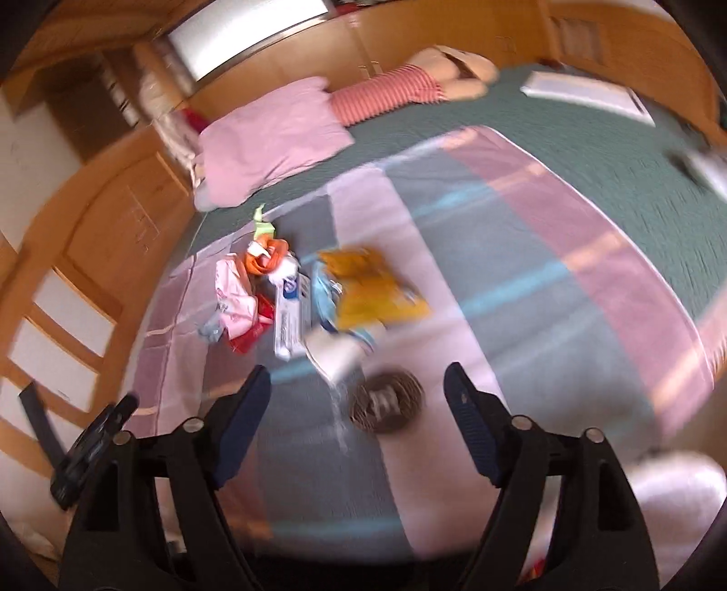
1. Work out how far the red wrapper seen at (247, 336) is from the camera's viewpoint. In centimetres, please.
39.4 cm
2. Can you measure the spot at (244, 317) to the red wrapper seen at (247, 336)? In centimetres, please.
3.2 cm
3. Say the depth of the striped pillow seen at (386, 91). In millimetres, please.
803 mm
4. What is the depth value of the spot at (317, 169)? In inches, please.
28.7 in
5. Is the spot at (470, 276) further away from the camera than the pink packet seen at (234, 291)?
no
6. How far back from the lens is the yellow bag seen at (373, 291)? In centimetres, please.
27.8 cm
